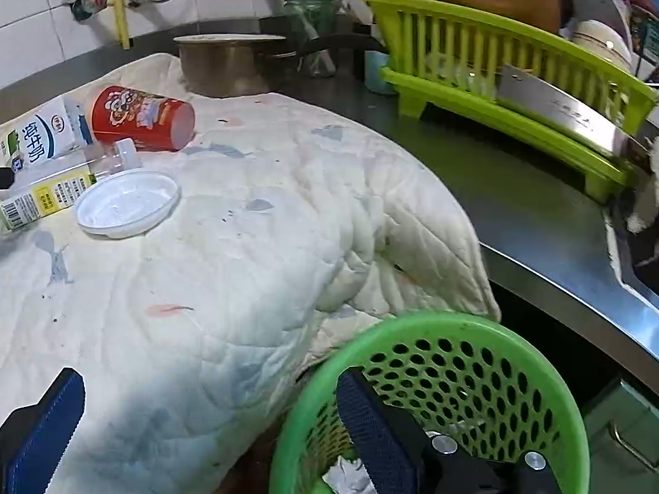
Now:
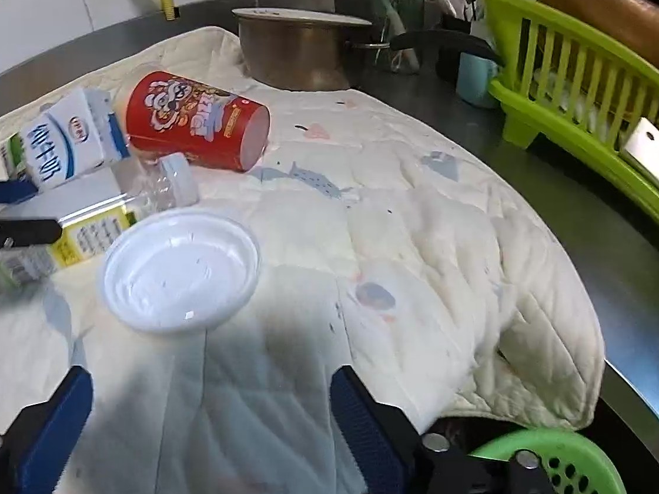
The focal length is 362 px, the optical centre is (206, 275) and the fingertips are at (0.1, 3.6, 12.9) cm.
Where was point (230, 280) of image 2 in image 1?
[159, 203]
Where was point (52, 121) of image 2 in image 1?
[39, 119]
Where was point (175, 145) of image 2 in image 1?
[126, 134]
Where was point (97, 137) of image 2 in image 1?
[70, 128]
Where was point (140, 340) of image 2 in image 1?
[99, 242]
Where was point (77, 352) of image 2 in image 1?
[58, 260]
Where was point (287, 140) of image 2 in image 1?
[210, 130]
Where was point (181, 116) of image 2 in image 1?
[130, 114]
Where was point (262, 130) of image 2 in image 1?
[188, 121]
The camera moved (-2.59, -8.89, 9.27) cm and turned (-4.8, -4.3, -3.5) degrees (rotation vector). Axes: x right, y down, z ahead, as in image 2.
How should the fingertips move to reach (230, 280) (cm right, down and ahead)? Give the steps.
Match in image 1: (159, 203)
Lens distortion: small
Corrected for the turn = (159, 203) rotated by (4.8, 4.3, 3.5) degrees = (191, 169)
Shift in y = 169 - 280 = -111 px
Pixels from centre = 169 - 275 = -106 px
Depth = (focal length * move down - pixels from centre * move ahead) / shift = (362 * (-8.89) - (-106) * 9.27) / (-111) = (-3218.18 - (-982.62)) / (-111) = -2235.56 / (-111) = 20.1 cm
Right of the camera = (x - centre x) * depth / focal length = (230 - 206) * 20.1 / 362 = 1.3 cm
Down from the camera = (y - centre y) * depth / focal length = (280 - 275) * 20.1 / 362 = 0.3 cm
From the fingertips = (right, down, depth) - fingertips = (1.3, 0.3, 20.1) - (0.1, 3.6, 12.9) = (1.2, -3.3, 7.2) cm
Between the fingers? no
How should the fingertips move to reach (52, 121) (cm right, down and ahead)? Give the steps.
Match in image 1: (39, 119)
Lens distortion: too large to triangulate
Depth by eye ~ 24.6 cm
Right of the camera ~ -12.0 cm
Down from the camera ~ -12.0 cm
From the fingertips = (right, down, depth) - fingertips = (-12.0, -12.0, 24.6) - (0.1, 3.6, 12.9) = (-12.1, -15.6, 11.7) cm
Between the fingers? no
